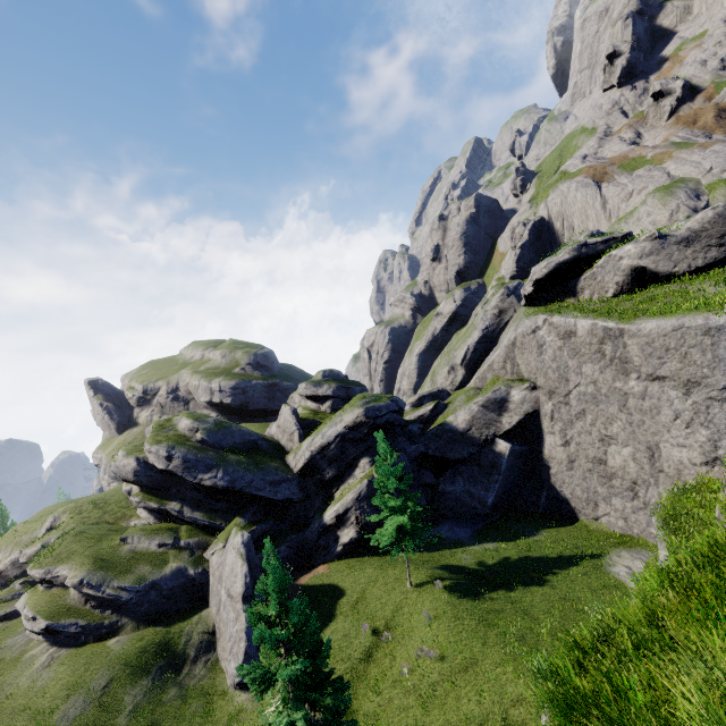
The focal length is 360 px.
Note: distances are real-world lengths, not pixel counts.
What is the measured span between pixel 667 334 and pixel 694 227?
12.4 meters

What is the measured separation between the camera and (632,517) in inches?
1036

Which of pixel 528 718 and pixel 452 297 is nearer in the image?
pixel 528 718

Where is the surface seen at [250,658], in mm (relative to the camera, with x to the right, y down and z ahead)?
(-7088, 18558, 22797)

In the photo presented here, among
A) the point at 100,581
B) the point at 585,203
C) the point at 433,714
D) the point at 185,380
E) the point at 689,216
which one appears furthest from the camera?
the point at 185,380

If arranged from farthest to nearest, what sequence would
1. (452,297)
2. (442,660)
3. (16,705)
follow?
(452,297) > (16,705) > (442,660)

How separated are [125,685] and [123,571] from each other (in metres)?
8.07

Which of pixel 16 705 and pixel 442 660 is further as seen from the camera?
pixel 16 705

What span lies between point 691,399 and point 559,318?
11.0 meters

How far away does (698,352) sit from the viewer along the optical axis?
20.8 meters

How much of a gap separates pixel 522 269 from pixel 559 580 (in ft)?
141

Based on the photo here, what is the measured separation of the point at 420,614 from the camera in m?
22.5

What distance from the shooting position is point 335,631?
78.2 feet

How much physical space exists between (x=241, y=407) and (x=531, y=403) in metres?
41.5

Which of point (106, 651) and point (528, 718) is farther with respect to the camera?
point (106, 651)

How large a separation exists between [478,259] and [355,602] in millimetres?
66138

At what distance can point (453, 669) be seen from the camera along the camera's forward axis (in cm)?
1819

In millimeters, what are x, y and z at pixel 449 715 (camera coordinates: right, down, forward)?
(3959, 16071, 16562)

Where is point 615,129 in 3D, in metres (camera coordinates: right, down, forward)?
(44.85, -41.42, 64.50)

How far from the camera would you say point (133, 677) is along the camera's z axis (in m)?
23.4

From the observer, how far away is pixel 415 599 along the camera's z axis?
926 inches

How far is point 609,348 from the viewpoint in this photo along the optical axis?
26.0 meters

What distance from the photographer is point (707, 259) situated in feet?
90.1
